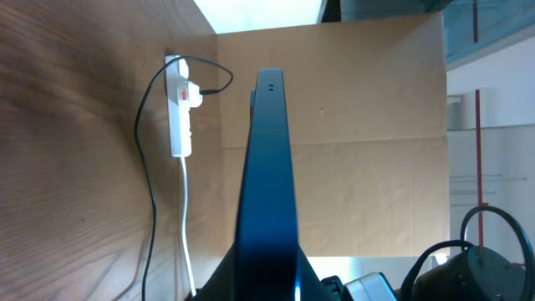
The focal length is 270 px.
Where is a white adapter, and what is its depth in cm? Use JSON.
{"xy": [185, 97], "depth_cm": 53.5}
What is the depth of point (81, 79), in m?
0.32
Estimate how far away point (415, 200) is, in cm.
89.6
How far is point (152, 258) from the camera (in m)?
0.47
